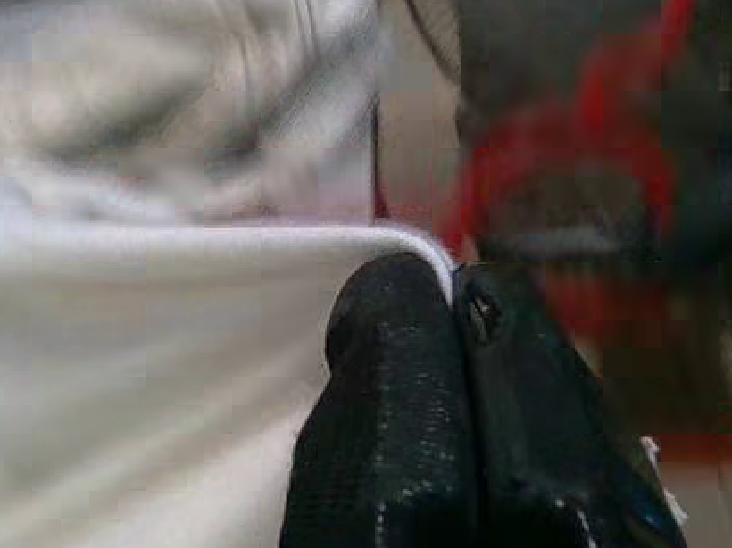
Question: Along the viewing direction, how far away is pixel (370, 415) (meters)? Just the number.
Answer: 0.064

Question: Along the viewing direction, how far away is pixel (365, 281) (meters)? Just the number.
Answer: 0.087

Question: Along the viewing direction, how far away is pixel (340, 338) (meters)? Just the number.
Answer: 0.081

